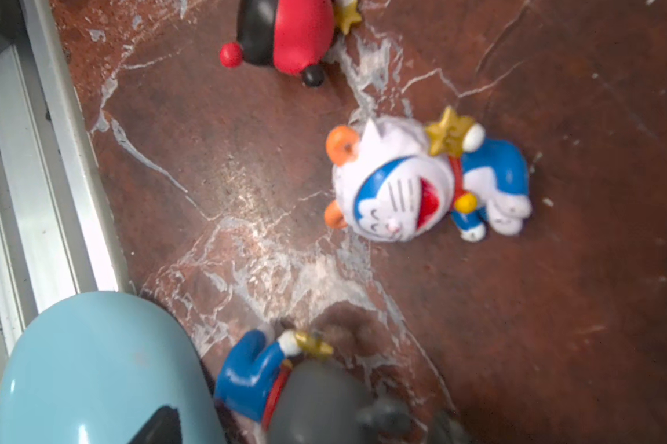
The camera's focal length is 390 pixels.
**Estimate from the photo: is the blue shovel @ (105, 405) more than 0.1 m from the gripper's fingertips in a straight line? Return JSON.**
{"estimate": false}

**Keeping the blue shovel @ (105, 405) where it is, which way must the grey toy @ (321, 429) be moved to reach it, right or left? Return JSON.**
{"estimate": "left"}

**gripper left or right of the white toy @ (407, 179)? Return JSON.**
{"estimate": "left"}

**To place the grey toy @ (321, 429) at the white toy @ (407, 179), would a person move it down or up in the picture? Return JSON.**
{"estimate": "up"}

**State whether the blue shovel @ (105, 405) lies to the right or left of the red toy @ (285, 14) as seen in the image. Return JSON.**
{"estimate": "left"}

**If the gripper moves 0.03 m straight forward, do its fingertips undershoot the position level with the red toy @ (285, 14)? Return JSON.**
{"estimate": true}

